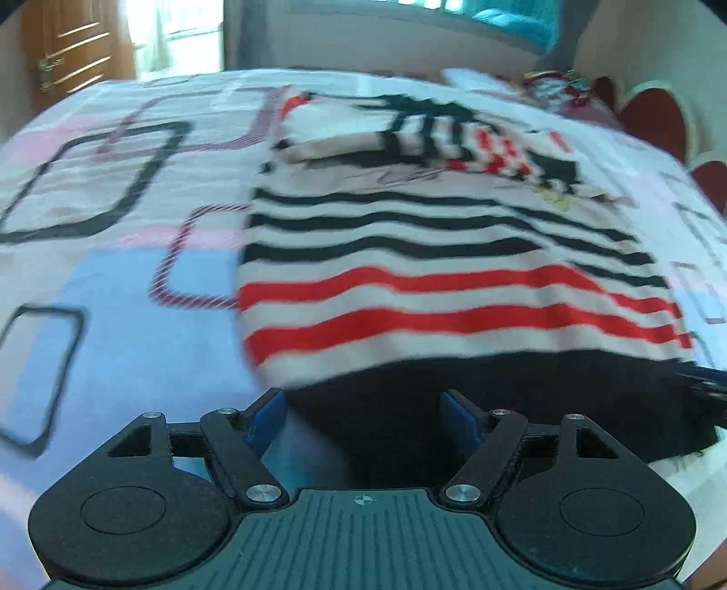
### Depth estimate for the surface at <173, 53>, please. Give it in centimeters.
roughly 224.9 centimeters

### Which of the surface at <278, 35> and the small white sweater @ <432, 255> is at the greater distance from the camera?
the surface at <278, 35>

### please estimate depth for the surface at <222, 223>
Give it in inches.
roughly 9.8 inches

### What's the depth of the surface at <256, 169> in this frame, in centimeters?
roughly 30.5 centimeters

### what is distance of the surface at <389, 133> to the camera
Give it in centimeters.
roughly 31.2 centimeters

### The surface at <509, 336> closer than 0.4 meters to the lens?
yes

